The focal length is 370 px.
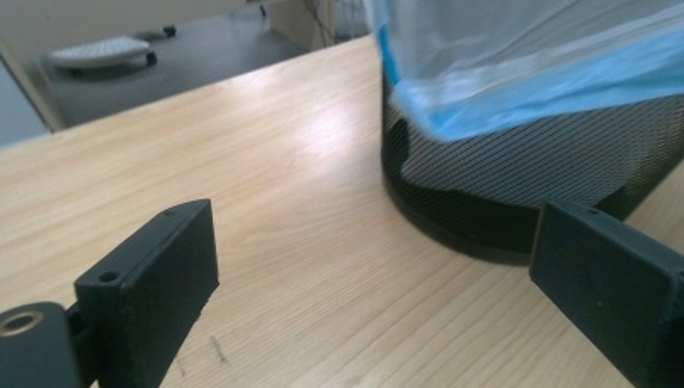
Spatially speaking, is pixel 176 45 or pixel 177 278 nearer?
pixel 177 278

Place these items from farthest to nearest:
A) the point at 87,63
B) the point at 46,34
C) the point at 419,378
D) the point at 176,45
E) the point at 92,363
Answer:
the point at 176,45 → the point at 87,63 → the point at 46,34 → the point at 419,378 → the point at 92,363

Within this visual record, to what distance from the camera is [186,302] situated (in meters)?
0.079

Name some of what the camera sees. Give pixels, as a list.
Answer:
- black mesh wastebasket [518, 172]

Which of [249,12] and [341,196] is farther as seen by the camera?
[249,12]

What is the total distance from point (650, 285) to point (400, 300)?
0.176m

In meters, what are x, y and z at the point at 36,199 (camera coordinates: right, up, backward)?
(-0.246, -0.005, -0.291)

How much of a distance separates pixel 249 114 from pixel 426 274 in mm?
246

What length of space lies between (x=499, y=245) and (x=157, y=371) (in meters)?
0.222

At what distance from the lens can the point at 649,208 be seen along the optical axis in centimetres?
29.5

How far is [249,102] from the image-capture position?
400mm

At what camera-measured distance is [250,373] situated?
201 mm

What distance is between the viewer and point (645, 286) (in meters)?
0.067

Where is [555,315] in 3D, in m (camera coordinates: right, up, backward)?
(0.132, -0.075, -0.229)

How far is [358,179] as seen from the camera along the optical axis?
0.313 m

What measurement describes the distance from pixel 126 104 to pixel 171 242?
1.695 meters

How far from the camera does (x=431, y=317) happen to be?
0.226 metres

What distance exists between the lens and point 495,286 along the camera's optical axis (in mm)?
242
